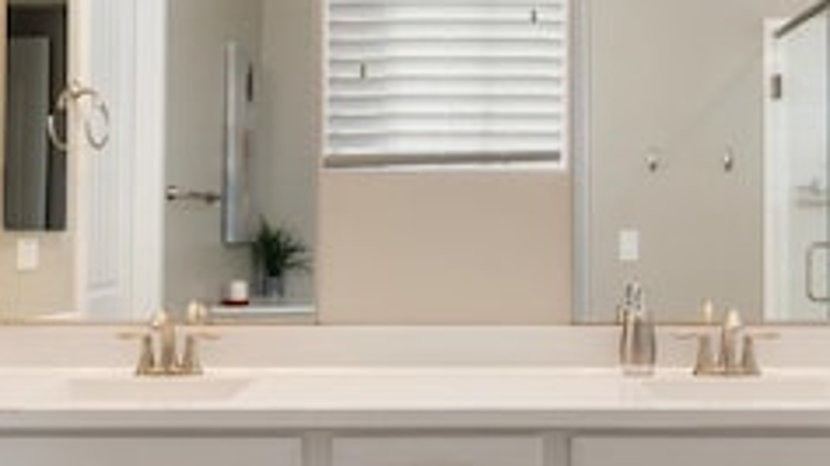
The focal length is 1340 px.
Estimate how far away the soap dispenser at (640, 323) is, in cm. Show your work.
Edge pixels: (637, 284), (637, 373)
True size ≈ 18.5 cm
Size in the image = 373 - 284 = 89 px
Depth = focal length × true size / size in the image = 1340 × 18.5 / 89 = 278.5 cm
